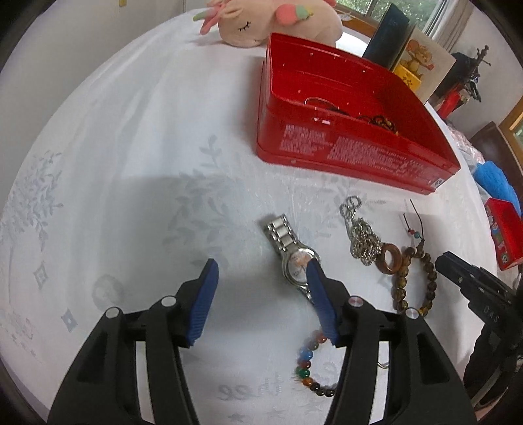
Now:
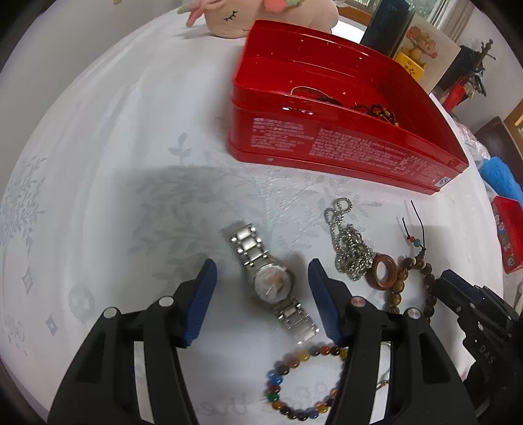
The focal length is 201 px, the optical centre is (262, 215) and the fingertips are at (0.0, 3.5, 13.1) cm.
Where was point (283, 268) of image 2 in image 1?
[312, 252]
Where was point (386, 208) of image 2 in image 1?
[390, 205]
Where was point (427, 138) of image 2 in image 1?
[423, 145]
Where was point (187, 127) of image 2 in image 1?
[215, 130]
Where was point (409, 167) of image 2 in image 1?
[408, 170]
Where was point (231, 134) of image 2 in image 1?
[261, 138]
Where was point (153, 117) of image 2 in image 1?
[180, 118]
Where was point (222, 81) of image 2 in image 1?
[242, 89]
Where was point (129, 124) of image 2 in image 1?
[156, 123]
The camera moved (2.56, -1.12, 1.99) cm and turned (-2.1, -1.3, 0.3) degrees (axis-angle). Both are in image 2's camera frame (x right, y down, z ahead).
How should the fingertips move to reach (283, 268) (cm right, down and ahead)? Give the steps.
In image 1: (312, 252)
Lens distortion: small
With the camera's turn undone = (312, 252) rotated by (2.1, 1.3, -0.3) degrees = (317, 244)
Shift in x = 317 − 283 = 34 px
Pixels from centre = 317 − 262 = 55 px
Depth = (focal length × move right − pixels from centre × move ahead) ÷ shift = (201 × 2.56 − 55 × 1.99) ÷ 34 = (514.56 − 109.45) ÷ 34 = 405.11 ÷ 34 = 11.9 cm
Right of the camera = (x − centre x) × depth ÷ focal length = (283 − 262) × 11.9 ÷ 201 = 1.2 cm
Down from the camera = (y − centre y) × depth ÷ focal length = (268 − 215) × 11.9 ÷ 201 = 3.1 cm
From the fingertips = (right, down, depth) − fingertips = (1.2, 3.1, 11.9) − (0.0, 3.5, 13.1) = (1.2, -0.4, -1.2) cm
Between the fingers? yes
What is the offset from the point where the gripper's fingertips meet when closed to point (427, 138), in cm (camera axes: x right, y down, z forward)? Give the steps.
In image 1: (423, 145)
Lens distortion: too large to triangulate
Estimated depth ≈ 18.6 cm
Right of the camera ≈ 22.0 cm
Down from the camera ≈ -10.2 cm
From the fingertips = (right, down, depth) − fingertips = (22.0, -10.2, 18.6) − (0.0, 3.5, 13.1) = (22.0, -13.7, 5.5) cm
Between the fingers? no
